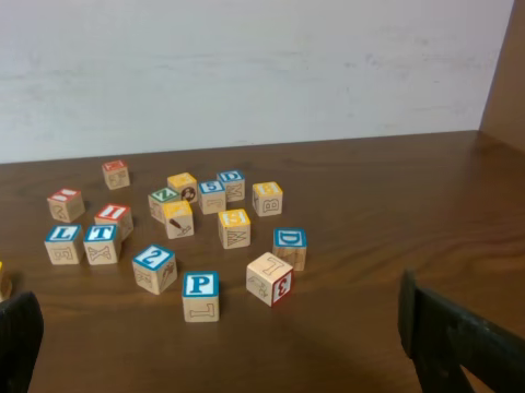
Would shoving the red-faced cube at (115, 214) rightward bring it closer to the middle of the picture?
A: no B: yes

B

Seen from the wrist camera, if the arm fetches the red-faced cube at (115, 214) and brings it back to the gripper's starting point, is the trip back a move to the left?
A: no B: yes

A

